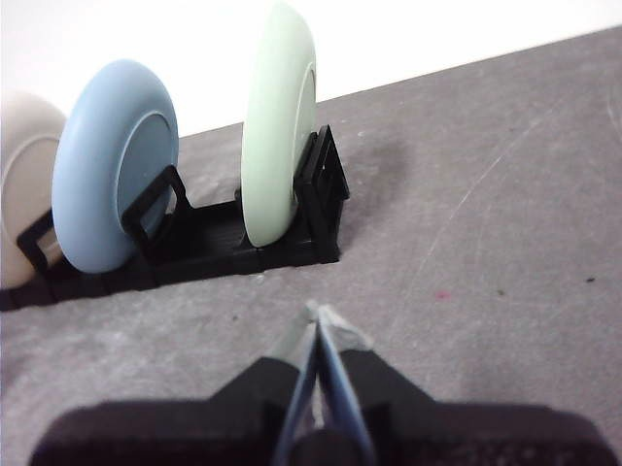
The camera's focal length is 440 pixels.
### To aim at the blue plate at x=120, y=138, where should the TCP go, across and up or down? Say it as you would aloud.
sixteen centimetres left and two centimetres up

### camera to the blue plate distance pls
Say it as you would aloud.
thirty-five centimetres

